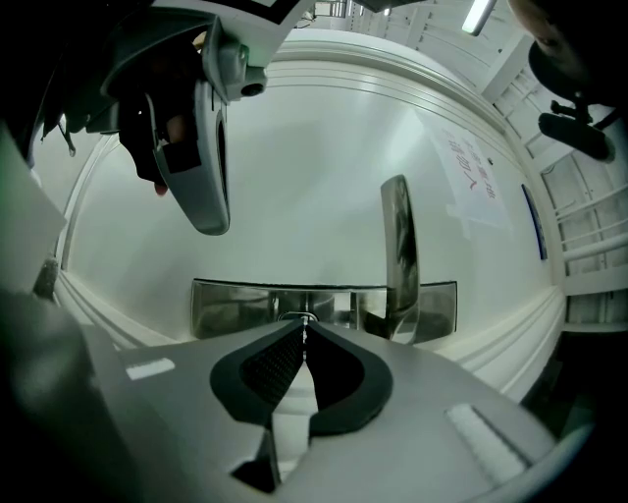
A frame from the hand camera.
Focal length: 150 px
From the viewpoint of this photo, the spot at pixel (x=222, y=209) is nine centimetres away.
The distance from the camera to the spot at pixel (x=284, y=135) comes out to twenty centimetres.
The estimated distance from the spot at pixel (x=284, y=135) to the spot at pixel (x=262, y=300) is twenty-four centimetres.
